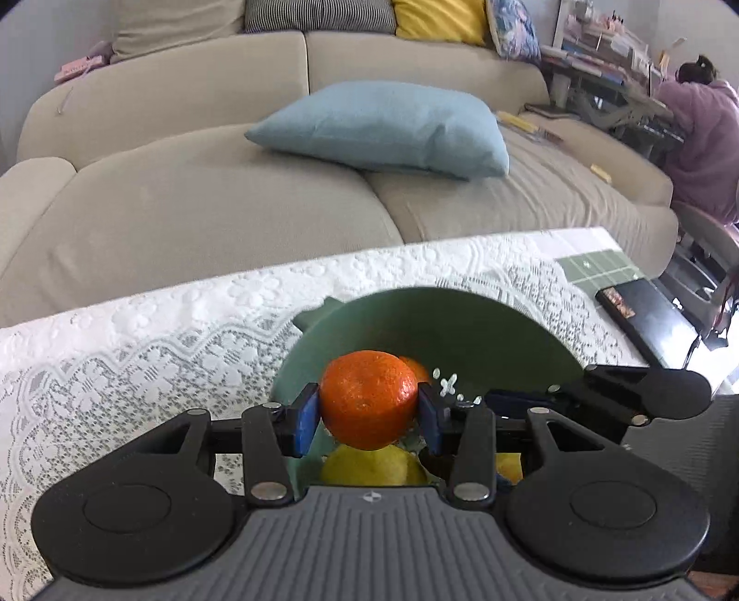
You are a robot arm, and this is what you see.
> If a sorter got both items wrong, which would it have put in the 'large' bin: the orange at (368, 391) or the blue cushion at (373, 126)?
The orange
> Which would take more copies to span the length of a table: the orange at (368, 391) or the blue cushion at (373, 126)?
The orange
